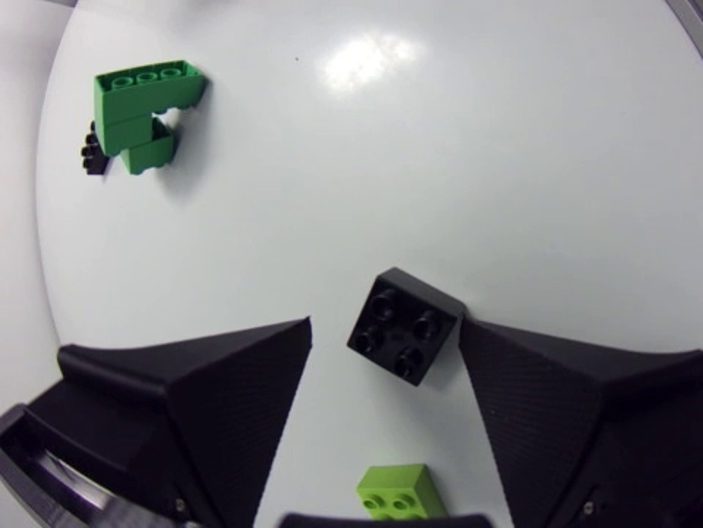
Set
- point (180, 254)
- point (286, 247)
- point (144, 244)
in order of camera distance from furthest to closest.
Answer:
point (144, 244) > point (180, 254) > point (286, 247)

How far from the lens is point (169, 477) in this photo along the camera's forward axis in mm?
41

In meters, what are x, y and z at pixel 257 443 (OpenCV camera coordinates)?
(-0.025, 0.046, 0.074)

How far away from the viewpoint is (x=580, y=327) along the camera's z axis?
10.1cm

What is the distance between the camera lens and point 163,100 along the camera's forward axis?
14.9 centimetres

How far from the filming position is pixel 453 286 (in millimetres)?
122

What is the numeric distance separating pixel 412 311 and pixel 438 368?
3.6cm

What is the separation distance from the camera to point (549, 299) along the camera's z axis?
106 millimetres

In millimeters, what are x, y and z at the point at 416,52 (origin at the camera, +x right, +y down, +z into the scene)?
(25, -84, 112)

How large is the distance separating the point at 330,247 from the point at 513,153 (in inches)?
3.27

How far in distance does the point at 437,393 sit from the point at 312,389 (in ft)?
0.207

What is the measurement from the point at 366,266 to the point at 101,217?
27.8 centimetres

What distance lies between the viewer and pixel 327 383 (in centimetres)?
15.5

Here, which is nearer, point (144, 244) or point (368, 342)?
point (368, 342)

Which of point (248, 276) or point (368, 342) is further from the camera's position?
point (248, 276)

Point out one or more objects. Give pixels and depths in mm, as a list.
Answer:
- lime brick [399,492]: 127 mm
- small black brick [404,326]: 112 mm

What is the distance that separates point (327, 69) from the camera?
130mm

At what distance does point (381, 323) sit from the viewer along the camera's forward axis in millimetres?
116
